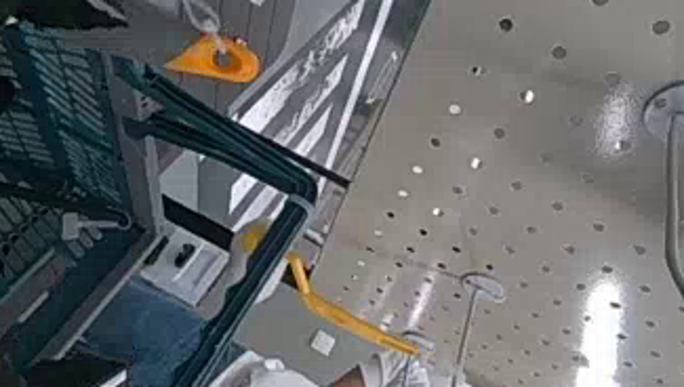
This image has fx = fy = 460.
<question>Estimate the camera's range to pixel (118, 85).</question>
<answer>About 243 mm.</answer>
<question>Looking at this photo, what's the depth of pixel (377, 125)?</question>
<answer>About 304 mm.</answer>
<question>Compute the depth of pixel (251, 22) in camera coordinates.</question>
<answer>About 685 mm.</answer>
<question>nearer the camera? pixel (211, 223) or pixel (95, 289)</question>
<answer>Pixel (95, 289).</answer>
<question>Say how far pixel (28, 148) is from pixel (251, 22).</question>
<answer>About 419 mm.</answer>
